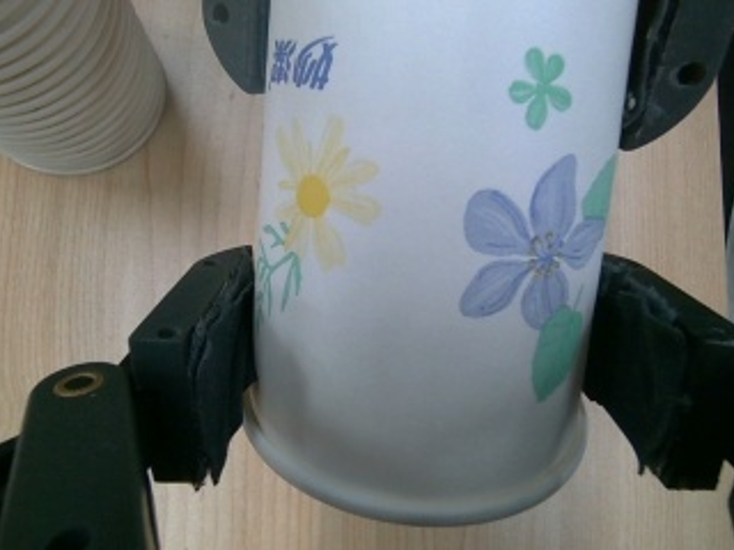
From where the camera stands, is the surface at (379, 260) or the surface at (285, 491) closer? Answer: The surface at (379, 260).
between the surface at (531, 328) and the surface at (56, 230) which is further from camera Answer: The surface at (56, 230).
The surface at (65, 53): how much farther than the surface at (358, 436)? I need it in cm. Answer: Roughly 6.2 centimeters.
How much distance separates the camera from the surface at (480, 234)? I need it in cm. Answer: Roughly 6.2 centimeters.
What's the spatial distance between the surface at (358, 436) and the surface at (531, 328)? I need it in cm. Answer: Roughly 2.8 centimeters.
How far from the surface at (56, 230) is the surface at (285, 491)? I need it in cm. Answer: Roughly 13.4 centimeters.
